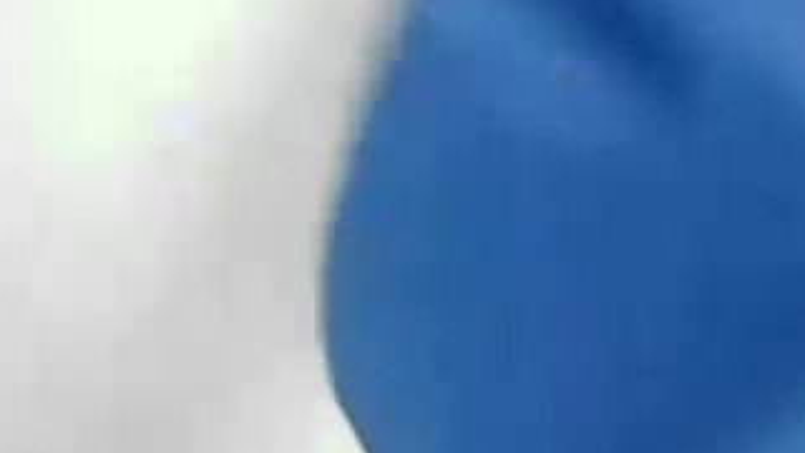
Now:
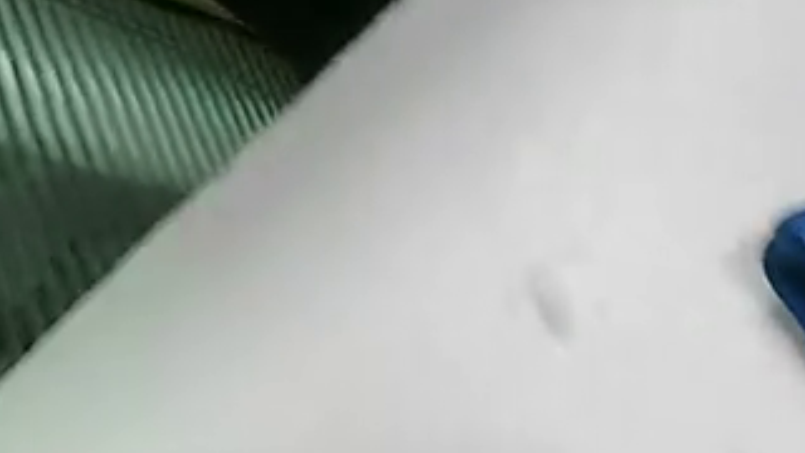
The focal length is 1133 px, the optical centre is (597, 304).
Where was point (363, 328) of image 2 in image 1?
out of view
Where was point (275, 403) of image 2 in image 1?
out of view
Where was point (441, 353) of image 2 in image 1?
out of view
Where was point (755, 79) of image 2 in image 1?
out of view
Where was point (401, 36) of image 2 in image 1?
out of view
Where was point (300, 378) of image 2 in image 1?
out of view
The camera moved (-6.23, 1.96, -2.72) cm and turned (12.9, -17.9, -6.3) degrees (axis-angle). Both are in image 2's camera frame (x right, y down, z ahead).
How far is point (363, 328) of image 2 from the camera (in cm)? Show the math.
Same point in image 1: out of view, so can't triangulate
Estimated depth ≈ 40.8 cm
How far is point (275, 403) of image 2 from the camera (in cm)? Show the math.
Same point in image 1: out of view, so can't triangulate
Estimated depth ≈ 42.1 cm
